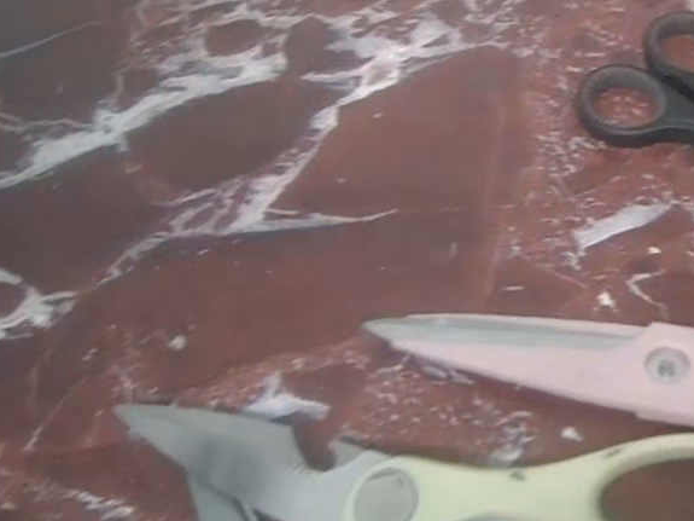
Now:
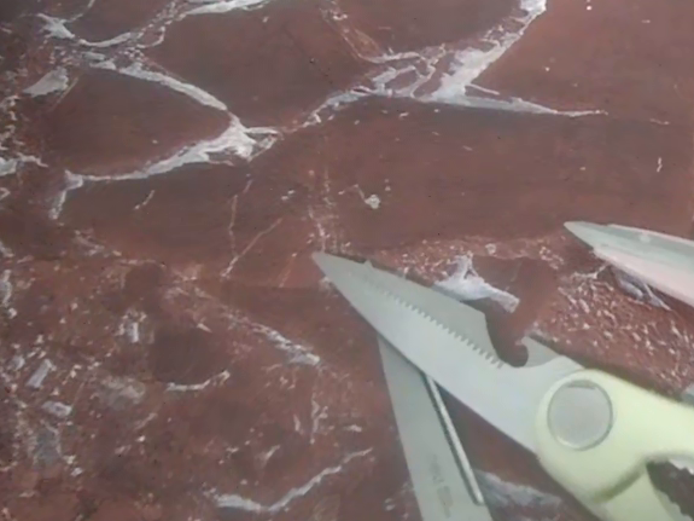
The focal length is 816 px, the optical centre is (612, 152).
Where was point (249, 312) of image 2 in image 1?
[56, 480]
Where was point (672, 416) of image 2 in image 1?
[475, 483]
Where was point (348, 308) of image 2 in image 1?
[156, 453]
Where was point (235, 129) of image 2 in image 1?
[31, 300]
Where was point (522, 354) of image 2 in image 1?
[330, 458]
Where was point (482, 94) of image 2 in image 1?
[279, 217]
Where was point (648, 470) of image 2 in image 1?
out of view
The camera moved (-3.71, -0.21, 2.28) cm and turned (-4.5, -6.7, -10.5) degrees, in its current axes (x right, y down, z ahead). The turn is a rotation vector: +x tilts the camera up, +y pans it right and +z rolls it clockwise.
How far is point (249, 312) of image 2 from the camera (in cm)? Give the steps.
Same point in image 1: (56, 480)
Lens distortion: small, but non-square pixels can throw off triangulation
Estimated depth ~ 22.3 cm
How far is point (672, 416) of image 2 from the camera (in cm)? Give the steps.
Same point in image 1: (475, 483)
Lens distortion: small, but non-square pixels can throw off triangulation
Estimated depth ~ 19.3 cm
